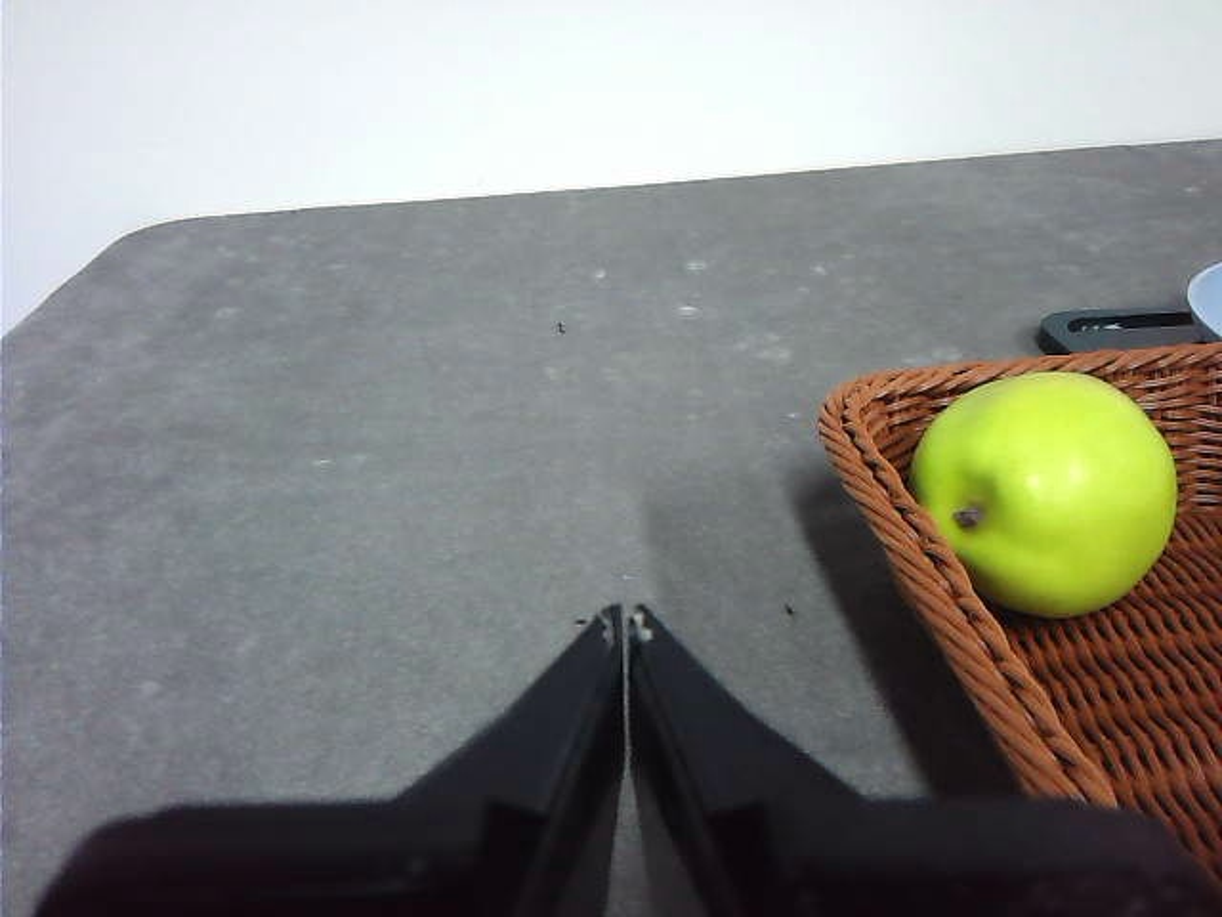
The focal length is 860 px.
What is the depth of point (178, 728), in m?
0.268
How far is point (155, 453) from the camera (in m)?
0.403
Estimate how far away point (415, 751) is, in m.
0.257
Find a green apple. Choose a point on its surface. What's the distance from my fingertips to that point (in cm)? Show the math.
Where the fingertips would meet: pixel (624, 634), depth ≈ 13.3 cm
Green apple: pixel (1041, 472), depth ≈ 23.6 cm
Ahead = object depth - fingertip depth = 23.6 - 13.3 = 10.3 cm
Right of the fingertips ≈ 11.3 cm
Down from the fingertips ≈ -2.3 cm
Total distance = √(ahead² + right² + down²) = √(10.3² + 11.3² + (-2.3)²) = 15.5 cm
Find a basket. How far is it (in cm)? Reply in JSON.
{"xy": [1100, 705], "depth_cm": 24.4}
